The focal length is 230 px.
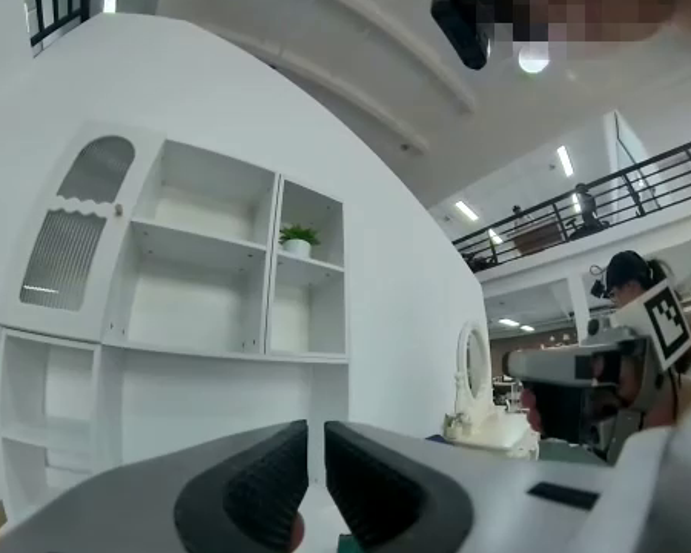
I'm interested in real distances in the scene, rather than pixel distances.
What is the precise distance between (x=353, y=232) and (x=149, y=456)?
134.7 centimetres

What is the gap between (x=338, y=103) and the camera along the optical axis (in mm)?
3955

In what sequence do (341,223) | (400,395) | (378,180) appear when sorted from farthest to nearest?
(378,180) > (400,395) > (341,223)

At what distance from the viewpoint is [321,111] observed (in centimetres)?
153.7

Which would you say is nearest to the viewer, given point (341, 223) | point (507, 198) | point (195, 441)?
point (195, 441)

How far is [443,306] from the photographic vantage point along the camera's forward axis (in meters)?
1.688

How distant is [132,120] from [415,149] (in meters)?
5.304

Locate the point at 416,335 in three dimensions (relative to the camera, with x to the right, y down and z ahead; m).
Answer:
(0.445, 0.356, 1.387)

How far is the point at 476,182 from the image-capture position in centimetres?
464.1

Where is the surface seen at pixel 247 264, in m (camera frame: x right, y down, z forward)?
(-0.333, -0.045, 0.753)

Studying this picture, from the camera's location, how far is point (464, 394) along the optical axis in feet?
4.942

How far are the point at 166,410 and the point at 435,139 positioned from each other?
19.369ft

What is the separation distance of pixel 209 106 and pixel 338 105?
3.898 meters

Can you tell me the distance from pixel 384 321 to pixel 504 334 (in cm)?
625.1

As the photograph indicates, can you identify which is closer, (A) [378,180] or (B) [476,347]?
(A) [378,180]

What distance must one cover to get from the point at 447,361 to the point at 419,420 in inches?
19.44

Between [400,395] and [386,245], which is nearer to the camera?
[400,395]

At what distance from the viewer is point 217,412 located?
2.055ft

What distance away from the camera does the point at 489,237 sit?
4.117m

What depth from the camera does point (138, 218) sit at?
46.1 centimetres

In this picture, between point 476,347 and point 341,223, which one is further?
point 476,347

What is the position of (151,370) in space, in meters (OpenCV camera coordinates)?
(-0.614, 0.291, 0.543)

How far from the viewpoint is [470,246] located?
4390mm
